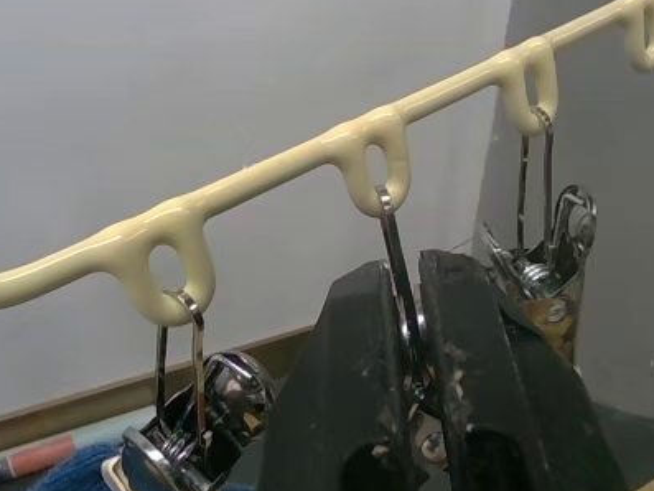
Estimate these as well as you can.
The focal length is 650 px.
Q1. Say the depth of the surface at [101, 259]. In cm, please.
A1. The depth of the surface at [101, 259] is 10.2 cm.

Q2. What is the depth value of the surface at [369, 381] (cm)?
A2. The surface at [369, 381] sits 7.2 cm from the camera.

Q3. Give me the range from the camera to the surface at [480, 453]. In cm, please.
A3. The distance from the camera to the surface at [480, 453] is 6.4 cm.

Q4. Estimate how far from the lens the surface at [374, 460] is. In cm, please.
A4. In camera coordinates, the surface at [374, 460] has a depth of 6.5 cm.

